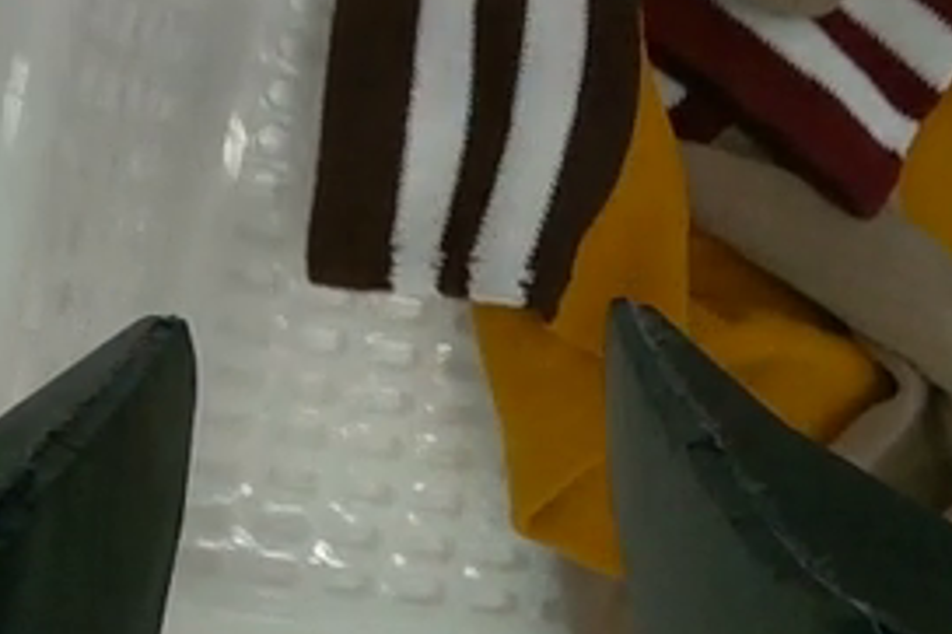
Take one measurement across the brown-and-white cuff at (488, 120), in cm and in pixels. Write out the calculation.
Actual size ≈ 5.6 cm
Edge pixels: (323, 103), (629, 136)
Size in the image = √((629 − 323)² + (136 − 103)²) = 308 px
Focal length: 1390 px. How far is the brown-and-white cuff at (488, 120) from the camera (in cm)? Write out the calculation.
Distance from the camera = focal length × actual size ÷ size in the image = 1390 × 5.6 ÷ 308 = 25.3 cm
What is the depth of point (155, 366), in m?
0.126
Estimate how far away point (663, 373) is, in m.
0.120
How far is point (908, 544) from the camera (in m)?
0.083
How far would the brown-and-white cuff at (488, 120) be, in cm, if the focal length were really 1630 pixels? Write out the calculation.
Distance from the camera = focal length × actual size ÷ size in the image = 1630 × 5.6 ÷ 308 = 29.6 cm
